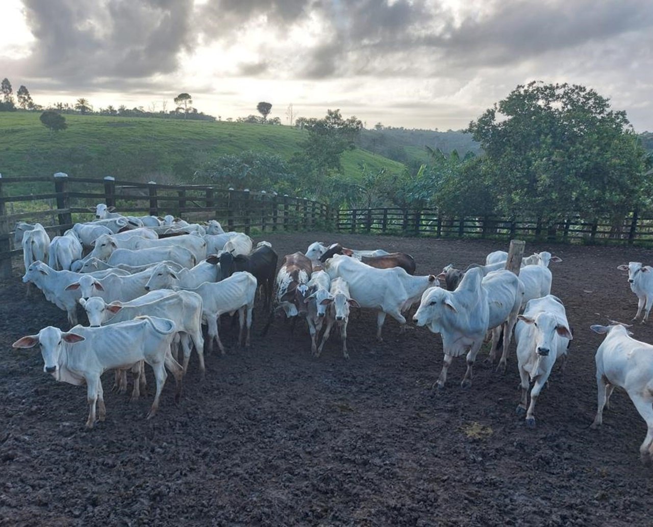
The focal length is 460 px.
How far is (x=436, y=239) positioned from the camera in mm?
21422

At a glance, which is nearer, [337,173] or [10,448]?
[10,448]

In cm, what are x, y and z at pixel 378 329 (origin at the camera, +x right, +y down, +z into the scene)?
(93, 120, 830)

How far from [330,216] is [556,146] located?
36.4 feet

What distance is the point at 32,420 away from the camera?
521cm

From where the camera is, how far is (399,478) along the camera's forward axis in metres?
4.51

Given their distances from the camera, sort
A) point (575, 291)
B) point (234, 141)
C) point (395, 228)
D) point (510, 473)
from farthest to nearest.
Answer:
point (234, 141) → point (395, 228) → point (575, 291) → point (510, 473)

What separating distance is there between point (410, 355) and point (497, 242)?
13756mm

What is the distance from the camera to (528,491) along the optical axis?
439 centimetres

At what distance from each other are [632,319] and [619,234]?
10864 mm

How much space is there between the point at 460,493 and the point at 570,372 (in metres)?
3.67

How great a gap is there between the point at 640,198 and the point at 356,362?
15.3m

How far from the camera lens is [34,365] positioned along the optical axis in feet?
21.3

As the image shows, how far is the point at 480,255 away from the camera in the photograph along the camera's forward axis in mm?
16891

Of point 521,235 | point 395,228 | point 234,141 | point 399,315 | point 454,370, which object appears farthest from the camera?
point 234,141

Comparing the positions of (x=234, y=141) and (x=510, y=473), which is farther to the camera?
(x=234, y=141)

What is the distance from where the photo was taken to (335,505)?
4.13m

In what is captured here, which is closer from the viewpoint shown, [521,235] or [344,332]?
[344,332]

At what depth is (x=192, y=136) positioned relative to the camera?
5375 centimetres

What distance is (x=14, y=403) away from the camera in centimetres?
554

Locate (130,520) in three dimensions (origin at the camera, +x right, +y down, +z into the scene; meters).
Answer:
(-1.65, 2.16, 3.88)

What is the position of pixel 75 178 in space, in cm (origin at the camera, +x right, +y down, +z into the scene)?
(-673, -227, 1232)

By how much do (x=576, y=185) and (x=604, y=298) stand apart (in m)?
7.47
